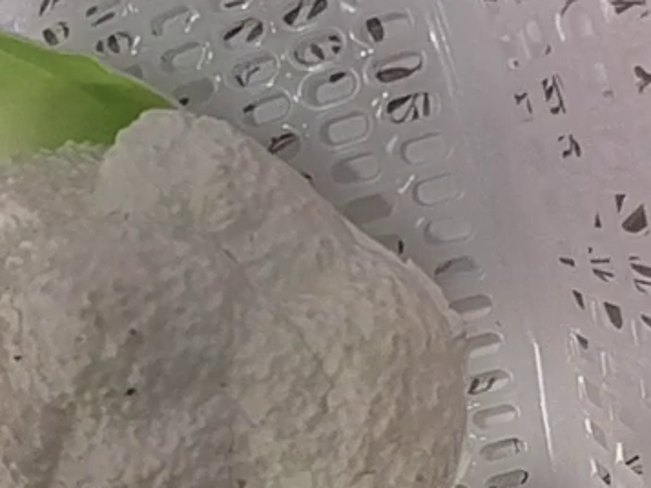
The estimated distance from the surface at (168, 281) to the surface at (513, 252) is 8.0 centimeters.
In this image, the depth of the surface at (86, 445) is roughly 8.3 centimeters.
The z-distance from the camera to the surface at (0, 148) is 11.7 centimeters.
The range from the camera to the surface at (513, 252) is 13.6 centimeters.
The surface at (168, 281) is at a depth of 9.0 centimeters.
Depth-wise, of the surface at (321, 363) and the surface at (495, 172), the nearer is the surface at (321, 363).
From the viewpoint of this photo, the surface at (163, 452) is 8.8 centimeters away.
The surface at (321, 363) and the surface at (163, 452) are 2.9 centimeters apart.
